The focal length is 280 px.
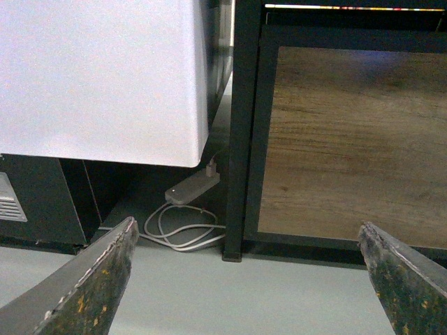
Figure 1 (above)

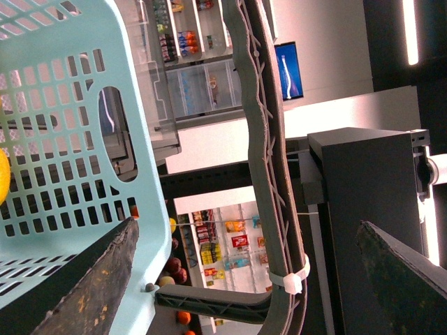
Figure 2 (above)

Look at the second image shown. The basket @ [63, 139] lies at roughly 31.3 cm from the camera.
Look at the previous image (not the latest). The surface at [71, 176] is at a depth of 66.1 cm.
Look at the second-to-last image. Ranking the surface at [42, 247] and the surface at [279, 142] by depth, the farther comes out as the surface at [42, 247].
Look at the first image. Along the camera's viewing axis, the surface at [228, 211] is 65.7 cm out.
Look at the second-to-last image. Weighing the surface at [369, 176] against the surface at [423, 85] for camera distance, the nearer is the surface at [423, 85].
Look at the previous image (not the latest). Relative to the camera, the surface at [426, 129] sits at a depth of 48.1 cm.
